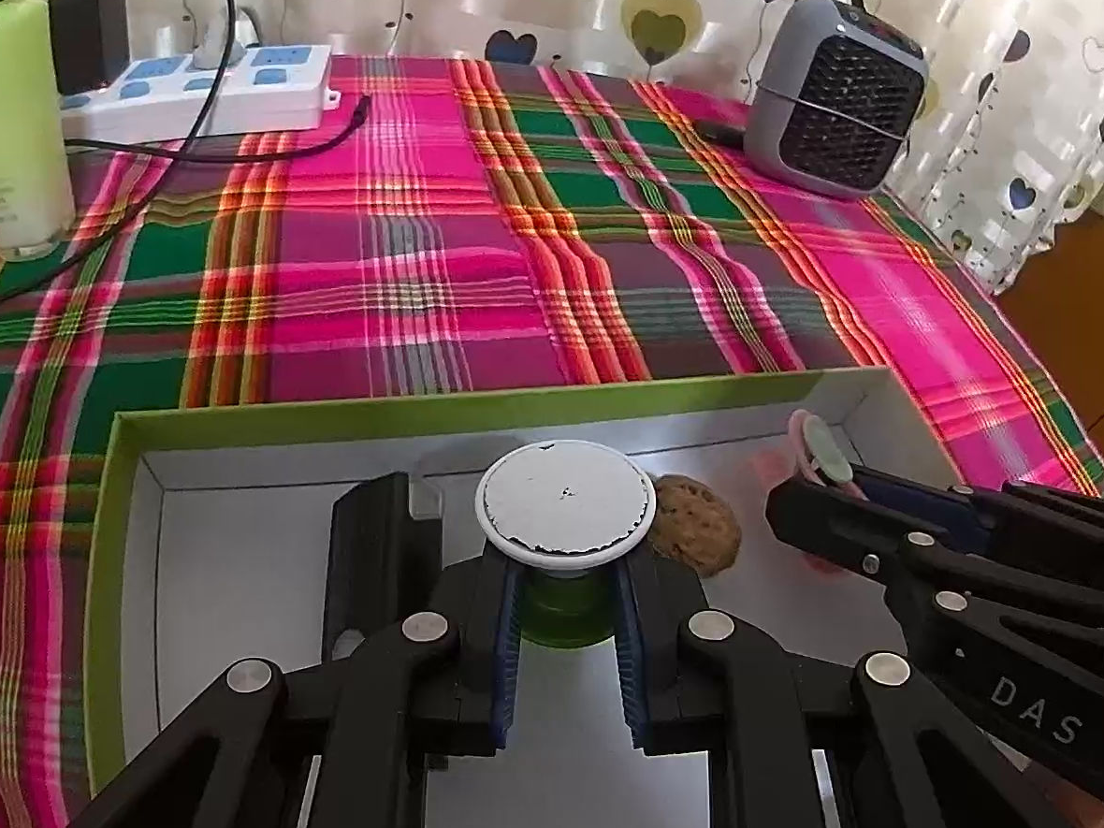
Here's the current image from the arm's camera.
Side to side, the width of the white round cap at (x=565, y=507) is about 33 millimeters.
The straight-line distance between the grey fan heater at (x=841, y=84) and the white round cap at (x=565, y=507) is 329 millimeters.
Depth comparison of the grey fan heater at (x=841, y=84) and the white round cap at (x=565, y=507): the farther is the grey fan heater.
